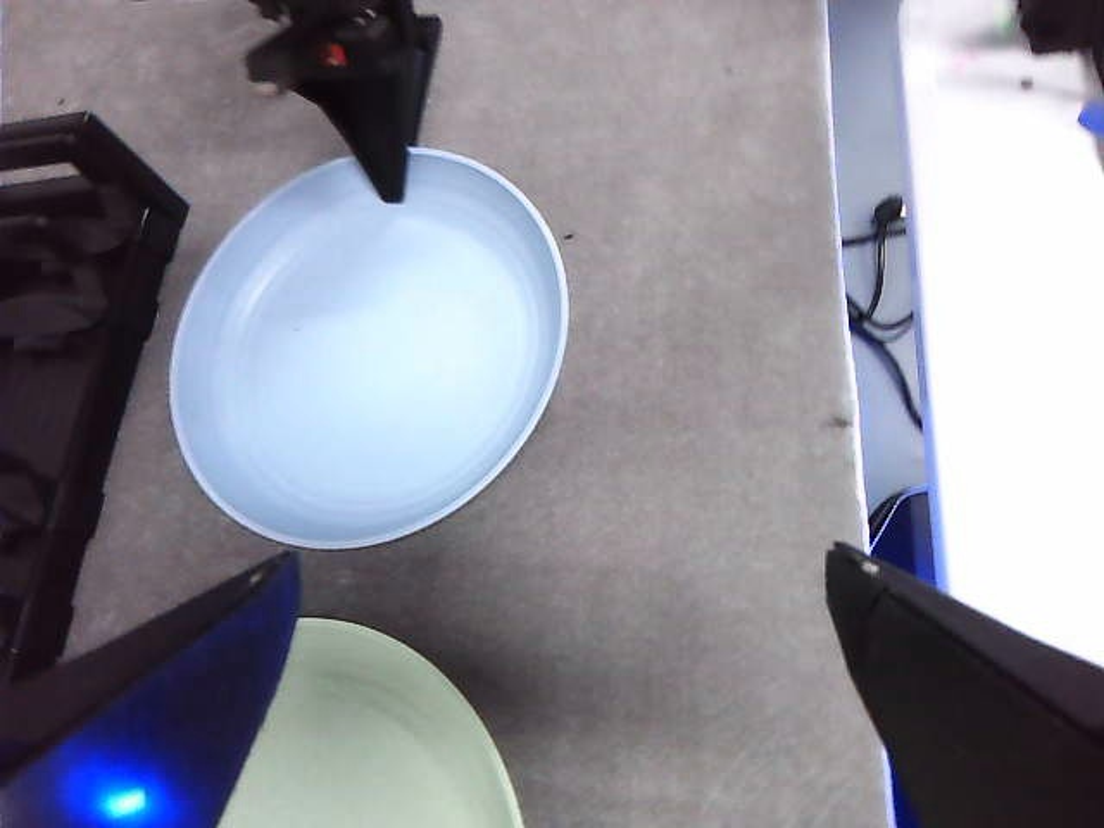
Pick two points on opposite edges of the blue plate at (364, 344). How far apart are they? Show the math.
Real span ≈ 19.7 cm
Edges: (214, 502), (522, 195)
Span in pixels = √((522 − 214)² + (502 − 195)²) = 435 px
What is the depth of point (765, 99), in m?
0.397
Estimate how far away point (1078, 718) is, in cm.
7.9
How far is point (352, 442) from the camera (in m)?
0.374
